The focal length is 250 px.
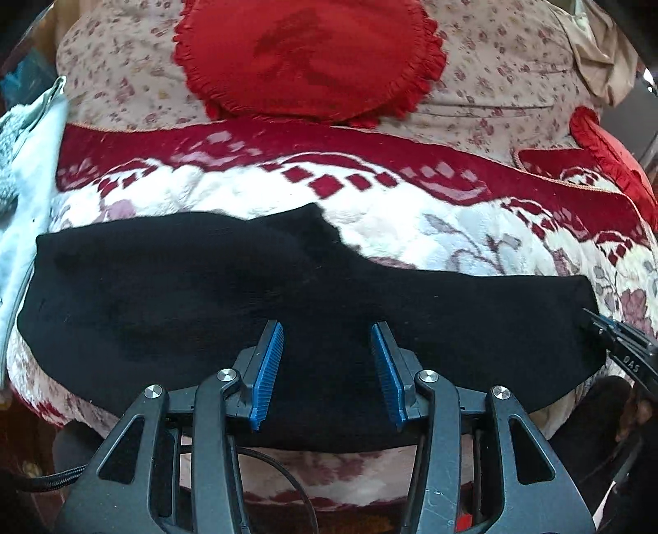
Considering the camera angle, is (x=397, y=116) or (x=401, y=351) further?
(x=397, y=116)

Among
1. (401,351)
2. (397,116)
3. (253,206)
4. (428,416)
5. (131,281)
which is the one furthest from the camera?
(397,116)

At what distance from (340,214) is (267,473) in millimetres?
208

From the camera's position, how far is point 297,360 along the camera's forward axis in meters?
0.128

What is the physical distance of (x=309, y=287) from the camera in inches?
5.60

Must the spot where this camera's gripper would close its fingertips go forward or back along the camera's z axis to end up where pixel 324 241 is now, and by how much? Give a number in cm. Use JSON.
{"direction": "forward", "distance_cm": 2.4}

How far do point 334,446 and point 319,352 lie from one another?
0.058m

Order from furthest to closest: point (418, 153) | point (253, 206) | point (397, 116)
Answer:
point (397, 116) > point (418, 153) > point (253, 206)

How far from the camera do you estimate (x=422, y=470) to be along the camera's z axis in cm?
4.4

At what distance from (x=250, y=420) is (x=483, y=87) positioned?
0.619 meters

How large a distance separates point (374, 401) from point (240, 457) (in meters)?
0.100

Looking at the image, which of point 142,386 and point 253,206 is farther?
point 253,206

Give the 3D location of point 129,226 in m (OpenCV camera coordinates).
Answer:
(-0.142, -0.031, 0.142)

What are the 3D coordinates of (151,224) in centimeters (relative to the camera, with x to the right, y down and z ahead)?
(-12.0, -3.1, 14.3)

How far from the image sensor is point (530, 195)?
274mm

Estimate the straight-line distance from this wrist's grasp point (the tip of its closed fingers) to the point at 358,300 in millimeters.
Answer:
29

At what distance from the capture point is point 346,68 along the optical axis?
27.5 cm

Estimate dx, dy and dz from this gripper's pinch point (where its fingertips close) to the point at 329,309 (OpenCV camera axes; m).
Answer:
(0.002, -0.012, 0.009)

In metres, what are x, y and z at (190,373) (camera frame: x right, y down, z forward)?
(-0.075, 0.057, 0.117)

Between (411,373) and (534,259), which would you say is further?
(534,259)

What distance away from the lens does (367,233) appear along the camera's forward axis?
19.7 cm

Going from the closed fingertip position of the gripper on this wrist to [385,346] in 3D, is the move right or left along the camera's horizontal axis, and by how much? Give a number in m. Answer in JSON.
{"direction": "right", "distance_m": 0.024}

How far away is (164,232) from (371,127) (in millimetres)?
374

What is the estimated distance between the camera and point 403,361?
8.7 centimetres

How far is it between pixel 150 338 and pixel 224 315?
5.2 centimetres

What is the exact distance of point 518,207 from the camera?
252 millimetres

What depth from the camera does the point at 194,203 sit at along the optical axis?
19.4 centimetres
